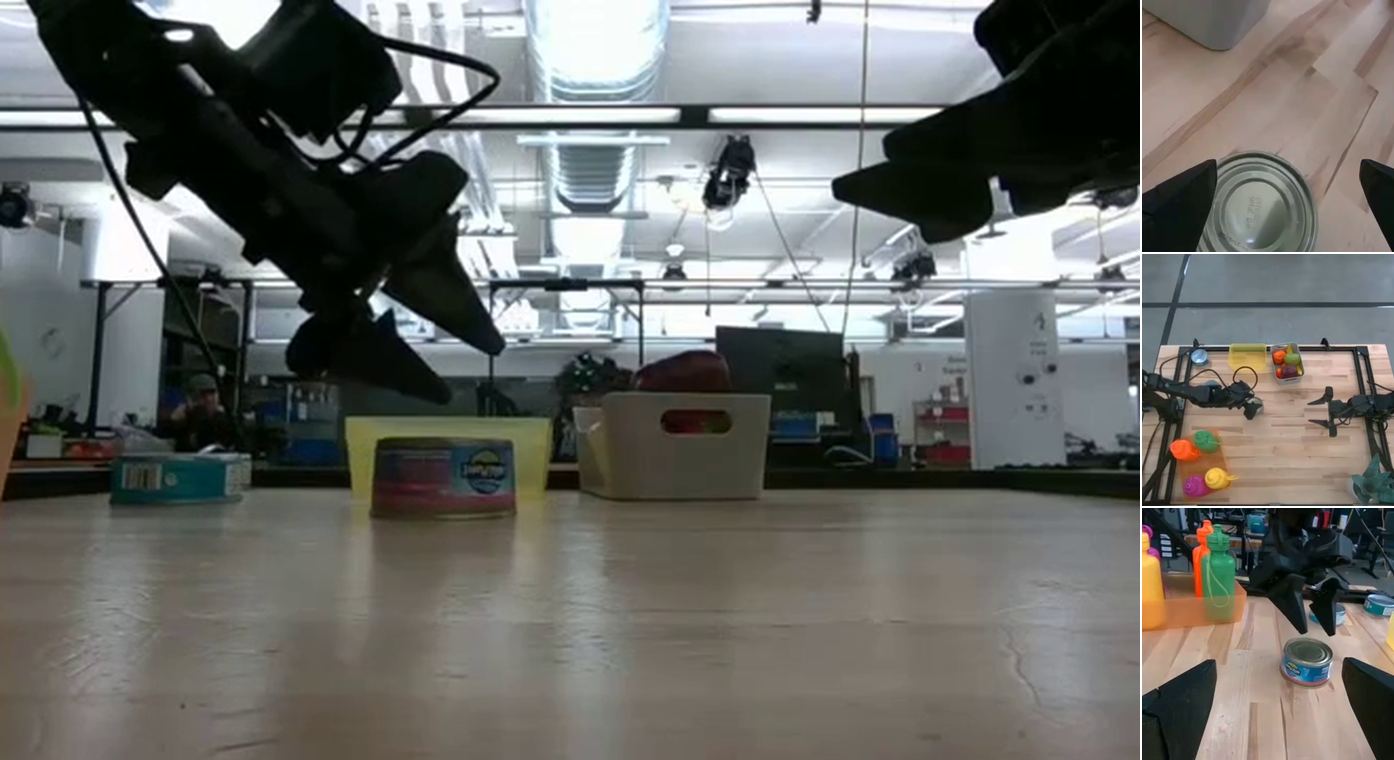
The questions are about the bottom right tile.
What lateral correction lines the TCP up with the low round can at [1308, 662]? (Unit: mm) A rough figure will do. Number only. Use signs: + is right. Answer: 57
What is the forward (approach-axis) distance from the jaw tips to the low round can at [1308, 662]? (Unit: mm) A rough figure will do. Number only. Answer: 213
